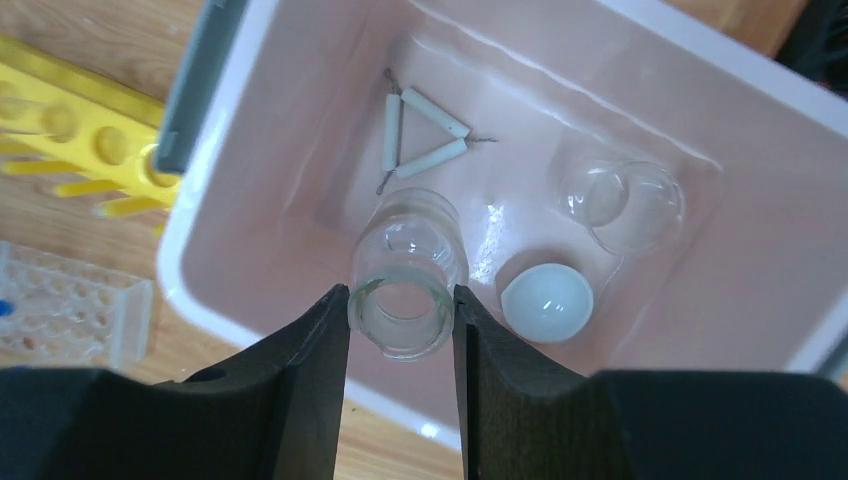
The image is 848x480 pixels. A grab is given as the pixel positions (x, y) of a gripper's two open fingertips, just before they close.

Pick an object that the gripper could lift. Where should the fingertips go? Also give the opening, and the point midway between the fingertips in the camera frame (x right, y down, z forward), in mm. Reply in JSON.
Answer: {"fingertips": [[523, 340], [575, 243]], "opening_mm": 87, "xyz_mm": [99, 43, 332]}

